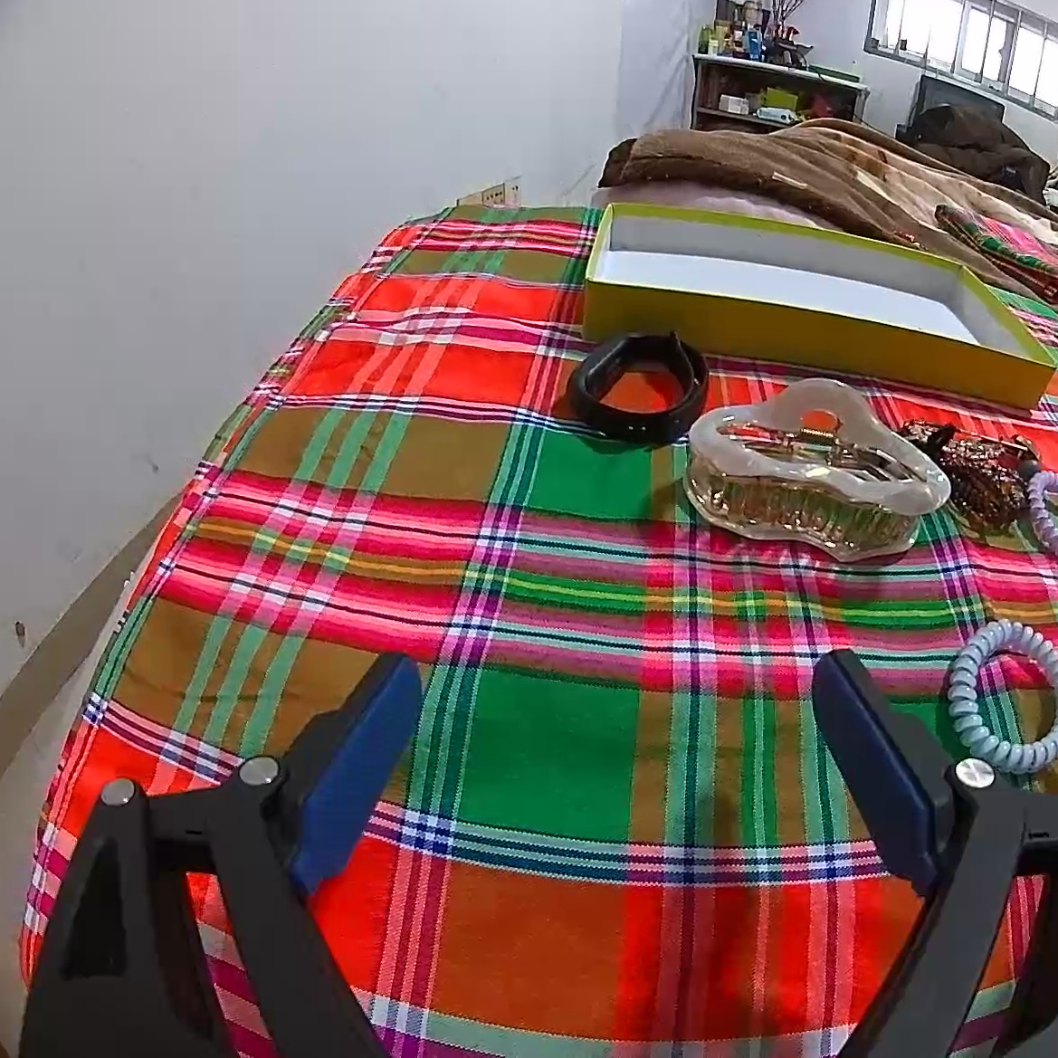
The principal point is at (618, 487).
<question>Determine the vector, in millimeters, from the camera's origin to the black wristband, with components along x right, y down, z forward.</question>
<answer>0, -65, 241</answer>
